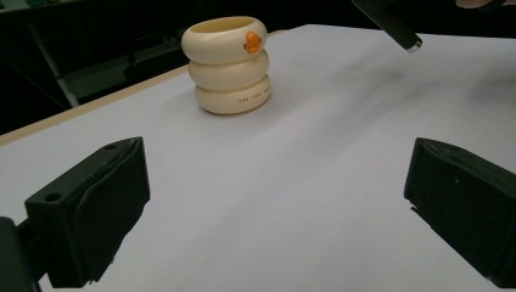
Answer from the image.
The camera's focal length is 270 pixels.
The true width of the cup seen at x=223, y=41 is 4 inches.
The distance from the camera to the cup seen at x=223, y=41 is 11 inches.
